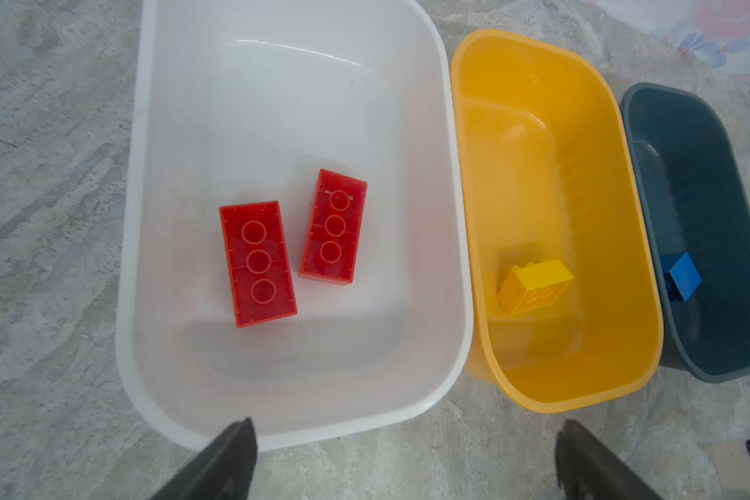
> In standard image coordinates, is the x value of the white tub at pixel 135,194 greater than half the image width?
No
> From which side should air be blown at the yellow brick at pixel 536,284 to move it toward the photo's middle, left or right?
Right
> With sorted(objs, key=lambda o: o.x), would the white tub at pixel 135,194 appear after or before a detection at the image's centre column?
Before
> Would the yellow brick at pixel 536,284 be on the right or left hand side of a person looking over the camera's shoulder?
Right
